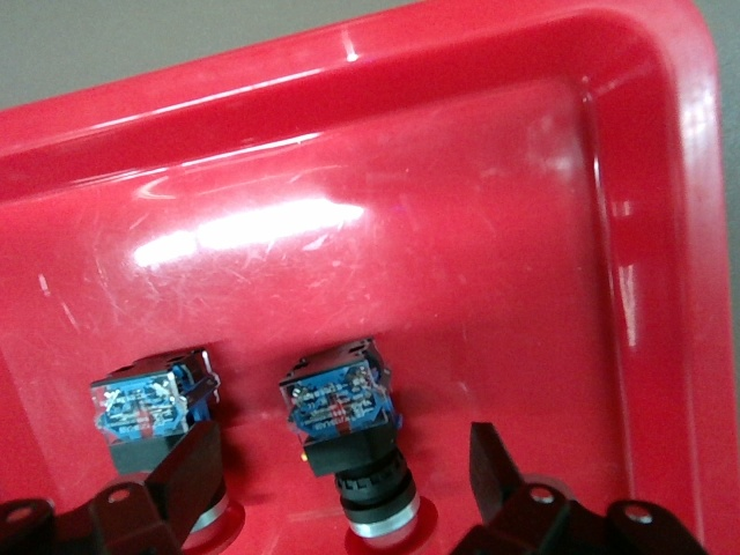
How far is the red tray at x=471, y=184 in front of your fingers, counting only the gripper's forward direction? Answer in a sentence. Along the tool axis, the red tray at x=471, y=184 sits beyond the tool tip by 0.008 meters.
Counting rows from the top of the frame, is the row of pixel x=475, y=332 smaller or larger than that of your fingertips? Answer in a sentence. The row number is smaller for pixel x=475, y=332.
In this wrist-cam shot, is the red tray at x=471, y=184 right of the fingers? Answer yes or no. yes
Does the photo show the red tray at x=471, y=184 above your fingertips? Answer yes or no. Yes.
